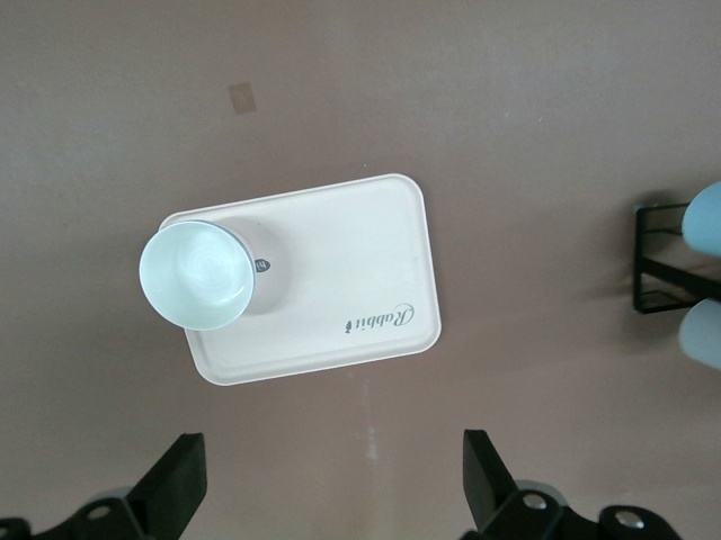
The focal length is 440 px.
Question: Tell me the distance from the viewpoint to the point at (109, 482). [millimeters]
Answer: 588 millimeters

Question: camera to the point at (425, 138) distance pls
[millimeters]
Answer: 483 millimeters

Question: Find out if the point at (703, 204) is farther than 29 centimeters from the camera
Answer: Yes

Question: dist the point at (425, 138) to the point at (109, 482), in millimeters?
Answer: 608 millimeters

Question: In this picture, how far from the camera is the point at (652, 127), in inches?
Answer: 19.2 inches

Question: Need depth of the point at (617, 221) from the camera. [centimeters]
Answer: 51.5 centimeters

